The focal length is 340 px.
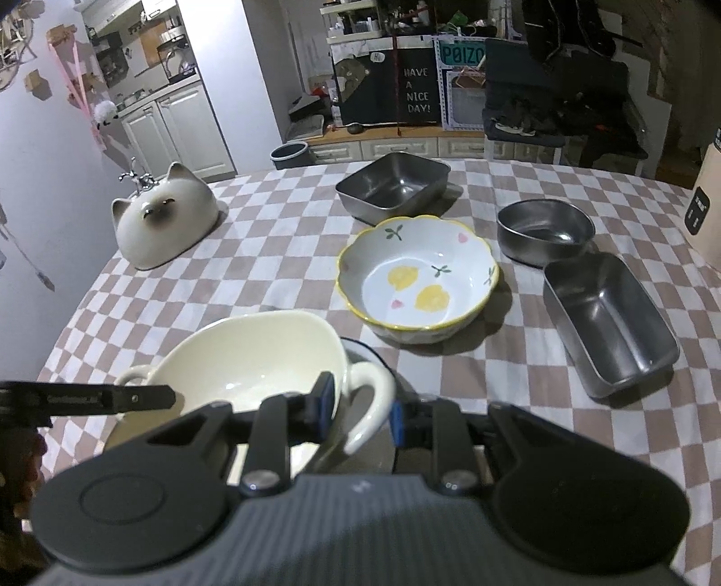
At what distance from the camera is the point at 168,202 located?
40.3 centimetres

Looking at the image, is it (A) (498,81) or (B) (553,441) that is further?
(A) (498,81)

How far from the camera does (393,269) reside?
351mm

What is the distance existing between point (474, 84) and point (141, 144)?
242.8 centimetres

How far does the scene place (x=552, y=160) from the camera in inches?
55.18

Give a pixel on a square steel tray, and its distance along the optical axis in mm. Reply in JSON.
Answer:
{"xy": [392, 185], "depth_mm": 467}

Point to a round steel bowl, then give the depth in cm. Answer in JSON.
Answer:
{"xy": [545, 230], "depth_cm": 35.0}

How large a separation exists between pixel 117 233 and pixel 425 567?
539 mm

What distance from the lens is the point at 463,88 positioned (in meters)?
1.498

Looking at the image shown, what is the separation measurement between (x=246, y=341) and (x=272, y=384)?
1.32 inches

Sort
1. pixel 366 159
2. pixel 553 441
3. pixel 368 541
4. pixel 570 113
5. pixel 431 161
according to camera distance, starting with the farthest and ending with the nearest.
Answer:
pixel 366 159
pixel 570 113
pixel 431 161
pixel 553 441
pixel 368 541

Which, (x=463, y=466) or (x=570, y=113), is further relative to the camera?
(x=570, y=113)

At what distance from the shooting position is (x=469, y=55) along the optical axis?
4.418 feet

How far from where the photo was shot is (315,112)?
6.540ft

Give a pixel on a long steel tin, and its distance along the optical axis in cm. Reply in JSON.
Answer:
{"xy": [608, 320], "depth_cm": 27.1}

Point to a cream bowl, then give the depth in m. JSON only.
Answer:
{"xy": [253, 355], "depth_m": 0.209}

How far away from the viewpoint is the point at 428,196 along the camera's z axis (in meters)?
0.399

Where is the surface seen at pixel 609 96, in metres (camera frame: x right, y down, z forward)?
(1.344, -1.144, 1.165)

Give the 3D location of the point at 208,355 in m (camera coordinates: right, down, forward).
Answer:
(-0.104, 0.033, 0.212)

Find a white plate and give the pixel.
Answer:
(362, 348)

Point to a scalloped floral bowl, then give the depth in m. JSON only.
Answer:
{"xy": [418, 280], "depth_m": 0.337}

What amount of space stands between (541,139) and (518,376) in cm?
146.3

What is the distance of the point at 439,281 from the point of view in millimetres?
330
